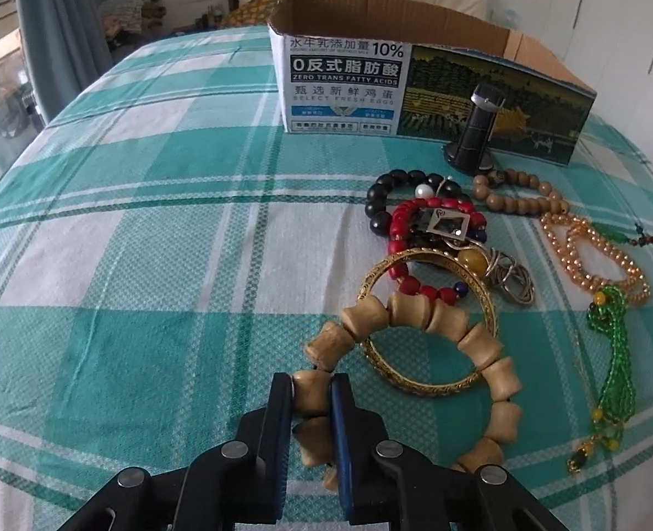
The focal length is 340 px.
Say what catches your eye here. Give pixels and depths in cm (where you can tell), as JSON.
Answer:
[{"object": "green bead necklace", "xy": [614, 352]}, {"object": "open cardboard box", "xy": [422, 93], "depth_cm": 22.5}, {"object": "silver ring chain", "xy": [515, 280]}, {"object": "red bead bracelet", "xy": [408, 209]}, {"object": "pale wooden bead bracelet", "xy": [471, 343]}, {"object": "black bead bracelet", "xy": [383, 198]}]

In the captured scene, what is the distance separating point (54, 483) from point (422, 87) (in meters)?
0.320

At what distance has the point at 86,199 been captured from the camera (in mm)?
198

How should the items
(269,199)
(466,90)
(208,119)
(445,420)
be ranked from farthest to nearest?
(208,119)
(466,90)
(269,199)
(445,420)

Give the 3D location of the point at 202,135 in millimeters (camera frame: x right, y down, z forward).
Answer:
(-98, -107, 249)

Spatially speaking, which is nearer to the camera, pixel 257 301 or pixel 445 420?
pixel 445 420

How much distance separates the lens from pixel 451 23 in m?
0.327

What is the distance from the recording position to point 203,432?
11.2 cm

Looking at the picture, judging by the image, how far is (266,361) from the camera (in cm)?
13.4

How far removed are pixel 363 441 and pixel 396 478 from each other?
0.016 meters

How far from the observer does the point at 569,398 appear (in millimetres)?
126

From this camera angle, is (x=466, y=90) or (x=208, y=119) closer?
(x=466, y=90)

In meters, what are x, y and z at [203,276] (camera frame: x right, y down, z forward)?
(-0.060, 0.005, 0.160)

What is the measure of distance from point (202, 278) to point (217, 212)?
0.048m

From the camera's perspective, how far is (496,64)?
0.199m

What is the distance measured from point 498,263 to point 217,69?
38.6 cm

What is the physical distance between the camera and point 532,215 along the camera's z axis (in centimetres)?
21.0

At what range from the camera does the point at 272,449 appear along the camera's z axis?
0.252 feet
